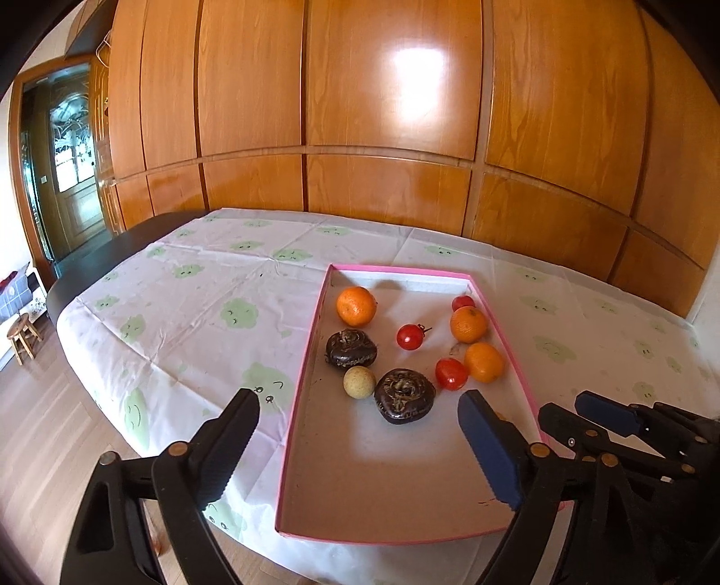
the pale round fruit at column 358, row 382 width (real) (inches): 1.0
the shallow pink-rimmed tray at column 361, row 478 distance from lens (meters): 0.168
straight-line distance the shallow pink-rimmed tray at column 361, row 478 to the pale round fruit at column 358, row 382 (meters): 0.075
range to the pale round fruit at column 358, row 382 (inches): 8.3
